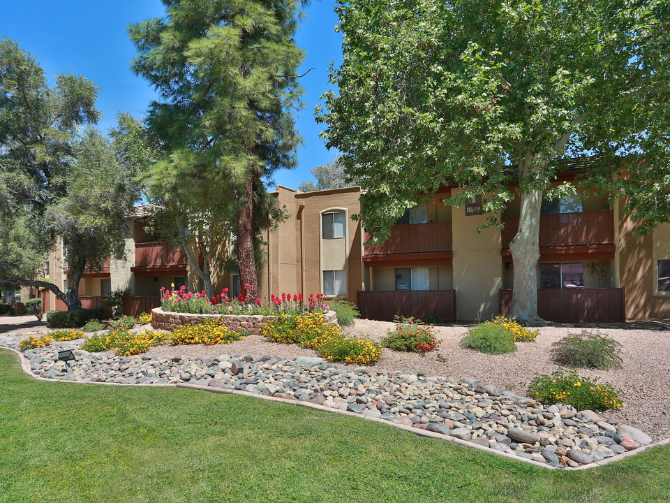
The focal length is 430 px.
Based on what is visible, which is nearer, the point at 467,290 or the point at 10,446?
the point at 10,446

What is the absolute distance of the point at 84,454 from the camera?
510 cm

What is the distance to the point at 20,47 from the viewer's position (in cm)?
2009

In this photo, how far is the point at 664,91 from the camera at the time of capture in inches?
557

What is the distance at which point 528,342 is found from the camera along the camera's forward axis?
11300 mm

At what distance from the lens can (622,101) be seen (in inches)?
571

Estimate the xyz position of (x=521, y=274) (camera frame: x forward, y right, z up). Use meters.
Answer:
(15.84, 6.71, -0.84)

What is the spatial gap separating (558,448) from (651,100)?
13.7 m

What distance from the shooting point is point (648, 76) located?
46.9 feet

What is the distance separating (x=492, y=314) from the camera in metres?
18.7

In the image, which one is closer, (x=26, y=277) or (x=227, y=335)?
(x=227, y=335)

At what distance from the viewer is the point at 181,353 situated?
10.8 metres

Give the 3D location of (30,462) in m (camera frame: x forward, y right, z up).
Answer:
(4.90, -3.51, -2.43)

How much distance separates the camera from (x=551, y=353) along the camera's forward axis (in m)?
9.91

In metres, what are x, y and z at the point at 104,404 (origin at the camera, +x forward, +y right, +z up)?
(6.98, -3.77, -2.50)

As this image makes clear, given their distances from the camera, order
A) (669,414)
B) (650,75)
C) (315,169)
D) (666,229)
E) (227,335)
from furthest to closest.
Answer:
(315,169) → (666,229) → (650,75) → (227,335) → (669,414)

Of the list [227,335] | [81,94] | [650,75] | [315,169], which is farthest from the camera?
[315,169]

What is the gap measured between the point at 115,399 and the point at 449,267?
53.4 ft

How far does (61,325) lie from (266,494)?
20.3m

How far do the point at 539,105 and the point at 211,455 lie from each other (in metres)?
13.2

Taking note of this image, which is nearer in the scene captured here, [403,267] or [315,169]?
[403,267]

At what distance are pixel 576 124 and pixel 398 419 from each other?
42.1 ft

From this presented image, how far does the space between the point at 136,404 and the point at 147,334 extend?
19.1ft
